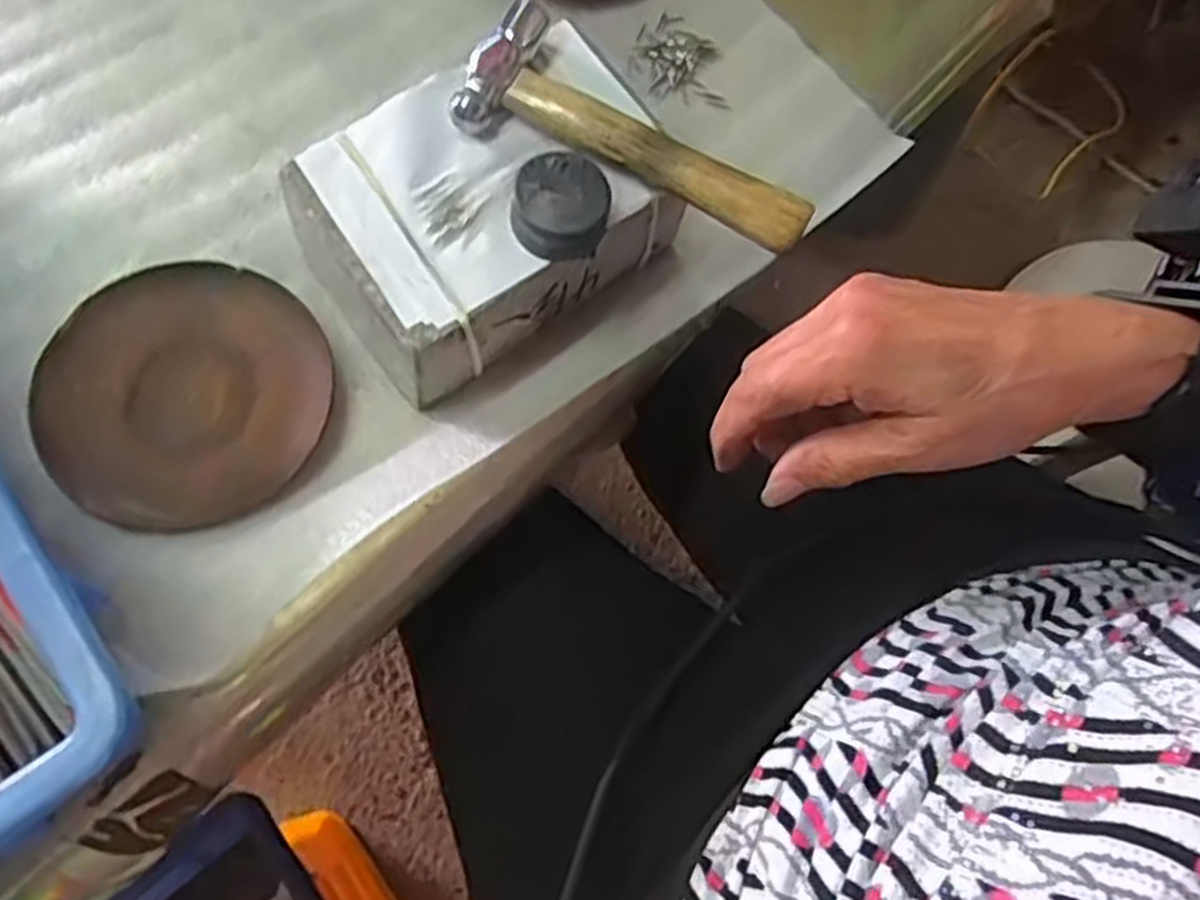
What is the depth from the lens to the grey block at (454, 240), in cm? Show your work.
Edges: (337, 306), (639, 101)
Actual span across the view ≈ 15.9 cm
Span in pixels = √((639 − 337)² + (306 − 101)²) = 365 px
Focal length ≈ 900 px
Distance from the camera = focal length × actual span ÷ span in pixels = 900 × 15.9 ÷ 365 = 39.2 cm
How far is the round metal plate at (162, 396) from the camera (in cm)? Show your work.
Edges: (28, 396), (334, 396)
Actual span across the view ≈ 12.7 cm
Span in pixels = 334 − 28 = 306 px
Distance from the camera = focal length × actual span ÷ span in pixels = 900 × 12.7 ÷ 306 = 37.4 cm
